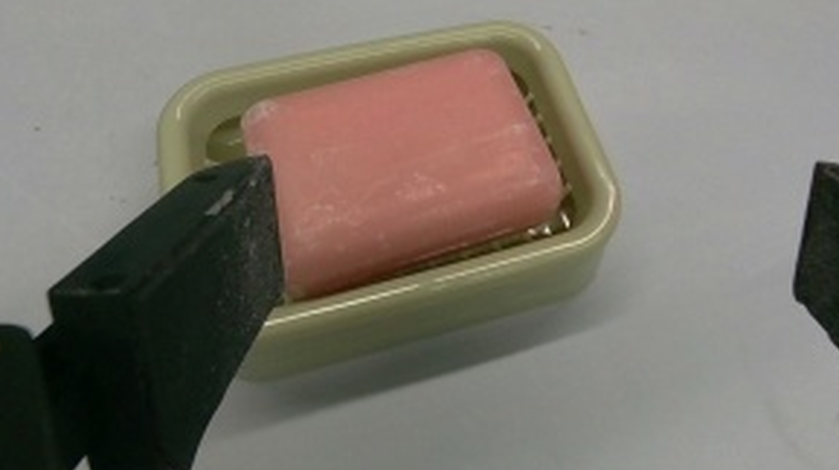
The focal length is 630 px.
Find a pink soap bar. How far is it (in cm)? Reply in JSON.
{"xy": [404, 146], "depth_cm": 16.4}
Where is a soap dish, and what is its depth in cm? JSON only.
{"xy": [512, 277], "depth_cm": 16.7}
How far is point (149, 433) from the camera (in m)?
0.066
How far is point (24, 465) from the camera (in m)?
0.049
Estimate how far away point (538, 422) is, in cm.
17.5
